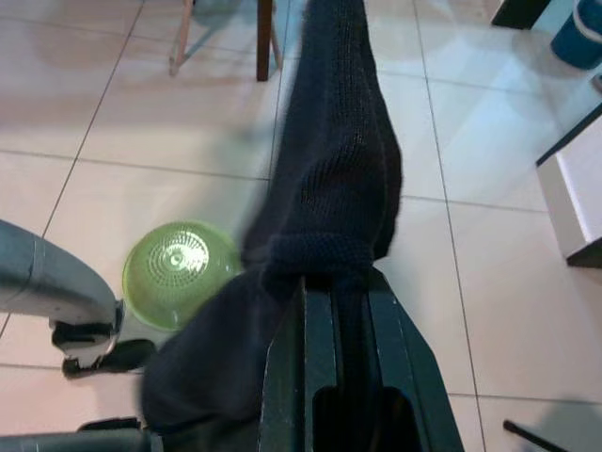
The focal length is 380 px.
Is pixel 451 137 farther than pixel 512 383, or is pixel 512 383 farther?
pixel 451 137

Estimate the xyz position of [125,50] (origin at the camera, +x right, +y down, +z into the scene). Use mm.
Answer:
(-560, -552, 1209)

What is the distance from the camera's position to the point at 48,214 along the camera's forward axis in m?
0.93

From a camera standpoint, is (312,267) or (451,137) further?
(451,137)

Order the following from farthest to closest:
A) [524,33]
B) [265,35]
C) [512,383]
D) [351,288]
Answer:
1. [524,33]
2. [265,35]
3. [512,383]
4. [351,288]

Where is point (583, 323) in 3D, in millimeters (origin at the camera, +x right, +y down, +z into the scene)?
(677, 242, 888)

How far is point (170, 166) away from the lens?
1035 mm

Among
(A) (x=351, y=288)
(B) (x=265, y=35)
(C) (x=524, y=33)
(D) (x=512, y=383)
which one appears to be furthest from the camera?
(C) (x=524, y=33)

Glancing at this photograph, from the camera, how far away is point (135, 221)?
3.095 ft

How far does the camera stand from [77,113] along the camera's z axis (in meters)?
1.08

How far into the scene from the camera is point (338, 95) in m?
0.11

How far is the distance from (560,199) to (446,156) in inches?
12.60

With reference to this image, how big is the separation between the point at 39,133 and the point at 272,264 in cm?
120.7

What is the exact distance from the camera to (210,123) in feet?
3.62

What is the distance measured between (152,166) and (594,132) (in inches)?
45.52

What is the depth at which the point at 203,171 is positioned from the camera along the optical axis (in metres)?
1.03

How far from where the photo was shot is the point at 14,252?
1.246 feet

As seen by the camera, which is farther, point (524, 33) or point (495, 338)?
point (524, 33)

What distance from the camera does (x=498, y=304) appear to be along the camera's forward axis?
35.37 inches

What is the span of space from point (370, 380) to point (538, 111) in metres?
1.37

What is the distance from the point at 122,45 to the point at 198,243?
0.77 metres

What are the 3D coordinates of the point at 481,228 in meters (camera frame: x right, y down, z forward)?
(0.476, 0.017, 0.981)

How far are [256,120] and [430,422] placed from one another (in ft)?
3.65
